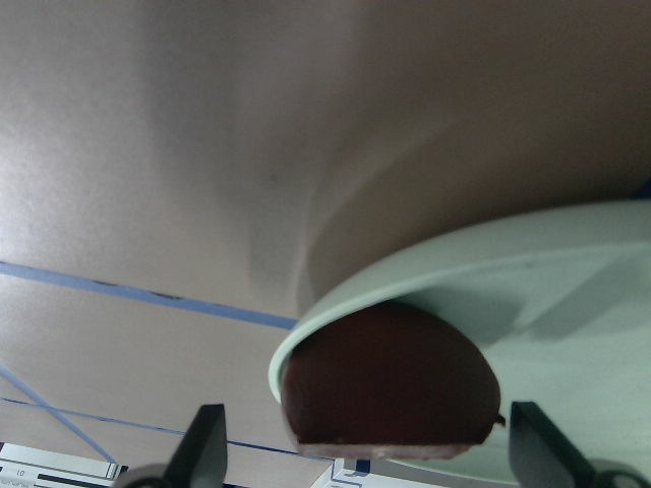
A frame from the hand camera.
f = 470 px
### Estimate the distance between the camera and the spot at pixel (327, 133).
0.099 metres

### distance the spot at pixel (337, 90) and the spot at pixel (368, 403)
0.078 metres

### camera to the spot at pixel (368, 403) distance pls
0.123 metres

